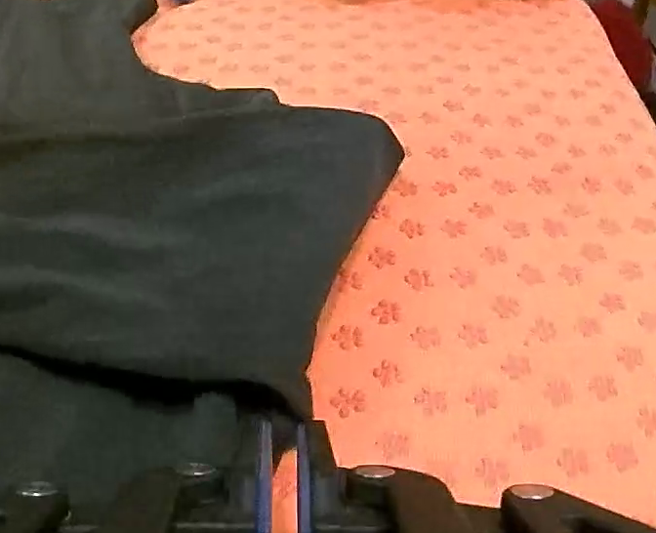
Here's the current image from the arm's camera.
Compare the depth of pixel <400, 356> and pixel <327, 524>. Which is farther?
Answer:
Pixel <400, 356>.
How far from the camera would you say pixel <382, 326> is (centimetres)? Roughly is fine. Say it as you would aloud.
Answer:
Twenty-six centimetres.
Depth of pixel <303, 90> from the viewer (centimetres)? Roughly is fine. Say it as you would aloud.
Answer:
Thirty-eight centimetres.
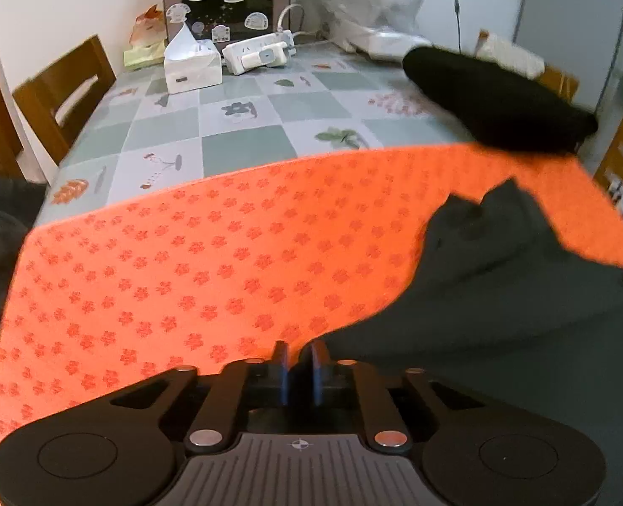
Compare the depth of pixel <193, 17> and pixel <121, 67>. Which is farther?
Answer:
Pixel <121, 67>.
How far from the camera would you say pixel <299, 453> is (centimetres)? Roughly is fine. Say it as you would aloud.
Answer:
Five centimetres.
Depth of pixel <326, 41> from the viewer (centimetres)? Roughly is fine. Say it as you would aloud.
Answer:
Sixty-four centimetres.
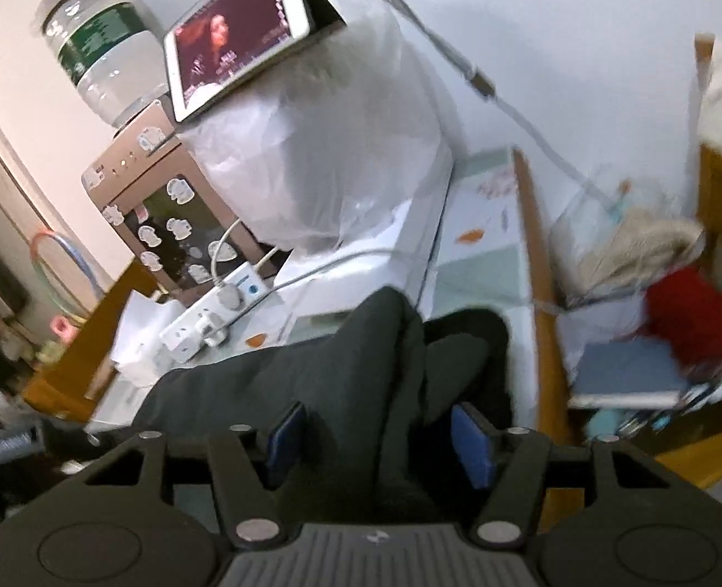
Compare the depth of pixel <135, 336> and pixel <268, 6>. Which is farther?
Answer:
Pixel <135, 336>.
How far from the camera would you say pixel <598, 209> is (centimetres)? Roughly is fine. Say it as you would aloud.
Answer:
Sixty centimetres.
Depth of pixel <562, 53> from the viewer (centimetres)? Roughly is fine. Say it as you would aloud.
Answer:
Fifty-one centimetres.
